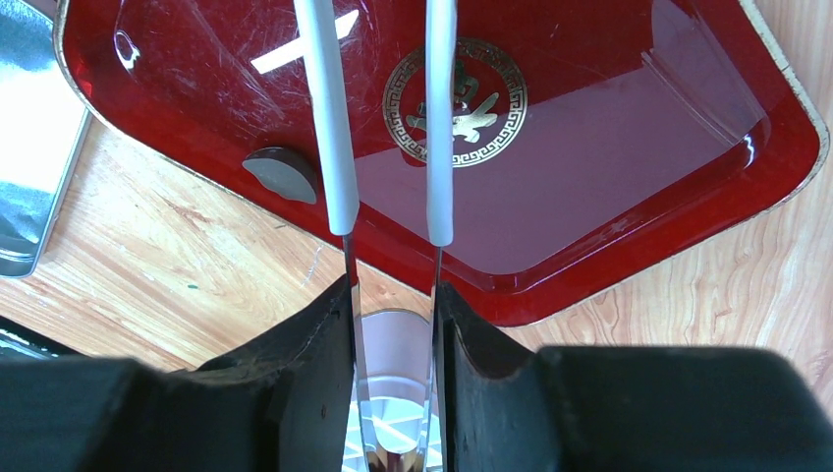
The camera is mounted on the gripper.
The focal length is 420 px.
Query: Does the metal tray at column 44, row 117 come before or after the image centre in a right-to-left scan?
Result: after
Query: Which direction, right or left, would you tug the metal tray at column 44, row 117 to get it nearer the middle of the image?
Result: right
